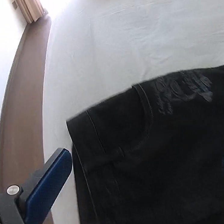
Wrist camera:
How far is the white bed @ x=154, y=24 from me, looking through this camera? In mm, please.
498 millimetres.

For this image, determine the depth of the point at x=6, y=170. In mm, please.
1312 millimetres.

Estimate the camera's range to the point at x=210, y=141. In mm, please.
234 millimetres.

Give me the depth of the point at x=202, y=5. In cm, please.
51.5 centimetres.

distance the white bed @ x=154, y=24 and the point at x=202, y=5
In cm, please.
21.4 centimetres.

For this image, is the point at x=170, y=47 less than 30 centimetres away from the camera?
No.

